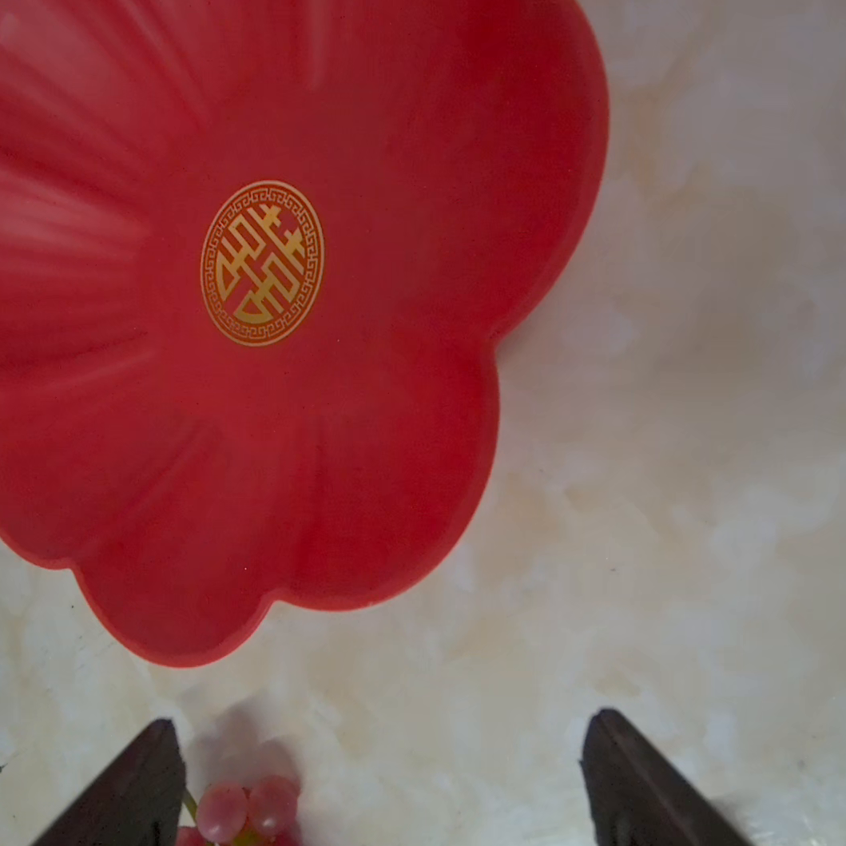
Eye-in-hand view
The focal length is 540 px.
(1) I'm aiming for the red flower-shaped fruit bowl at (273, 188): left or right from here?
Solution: left
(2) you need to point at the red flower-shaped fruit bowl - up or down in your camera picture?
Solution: up
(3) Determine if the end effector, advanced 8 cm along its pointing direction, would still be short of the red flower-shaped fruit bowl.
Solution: yep
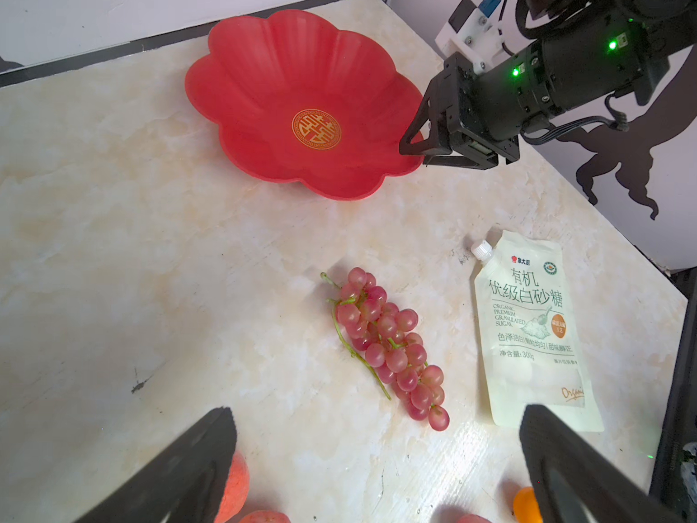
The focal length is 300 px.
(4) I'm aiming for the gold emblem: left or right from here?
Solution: left
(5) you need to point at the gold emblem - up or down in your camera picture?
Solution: up
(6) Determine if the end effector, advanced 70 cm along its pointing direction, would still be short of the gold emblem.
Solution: nope
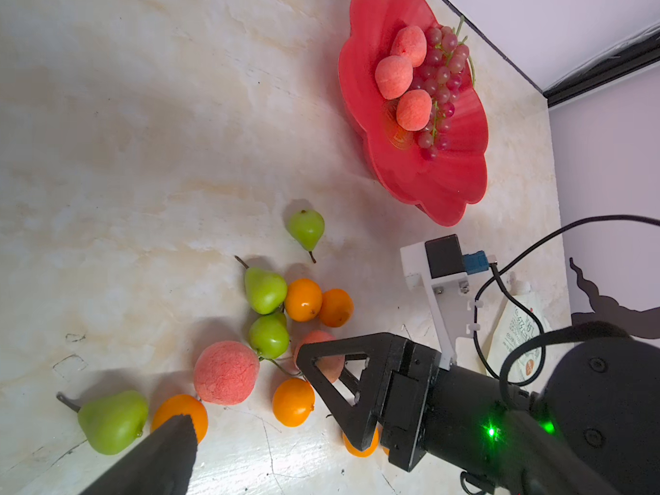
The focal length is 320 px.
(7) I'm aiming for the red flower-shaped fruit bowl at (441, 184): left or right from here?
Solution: right
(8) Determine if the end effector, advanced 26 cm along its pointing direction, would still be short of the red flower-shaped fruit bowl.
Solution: yep
